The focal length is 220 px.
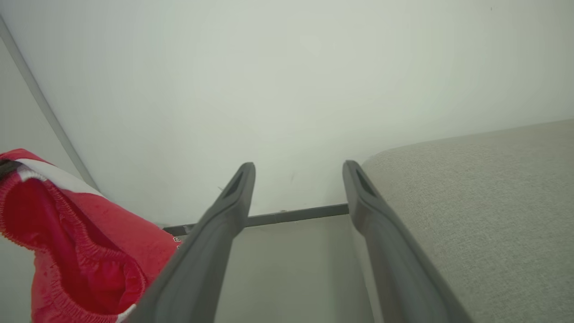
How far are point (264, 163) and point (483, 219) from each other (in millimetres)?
603

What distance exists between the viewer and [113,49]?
2.044 feet

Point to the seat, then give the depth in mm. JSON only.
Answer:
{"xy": [476, 197], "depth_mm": 284}

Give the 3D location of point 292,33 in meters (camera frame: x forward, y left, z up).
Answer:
(0.583, -0.017, 0.337)

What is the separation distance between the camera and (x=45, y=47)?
627 millimetres

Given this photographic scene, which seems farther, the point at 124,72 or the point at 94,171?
the point at 94,171

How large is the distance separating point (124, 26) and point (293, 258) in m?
0.84

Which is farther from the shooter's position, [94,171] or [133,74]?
[94,171]

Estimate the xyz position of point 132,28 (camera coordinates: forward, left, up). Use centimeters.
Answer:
(59.6, 42.5, 36.8)

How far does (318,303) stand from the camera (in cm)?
57.1

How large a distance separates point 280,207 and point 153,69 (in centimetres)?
61.8

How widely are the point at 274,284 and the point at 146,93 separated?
2.280 feet

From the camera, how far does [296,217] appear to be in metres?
0.86

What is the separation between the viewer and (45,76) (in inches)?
26.27

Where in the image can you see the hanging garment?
(80, 251)

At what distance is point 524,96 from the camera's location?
2.020ft

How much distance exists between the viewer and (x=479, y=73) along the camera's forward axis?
0.60m

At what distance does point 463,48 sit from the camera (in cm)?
57.1

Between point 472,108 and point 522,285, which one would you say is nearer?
point 522,285
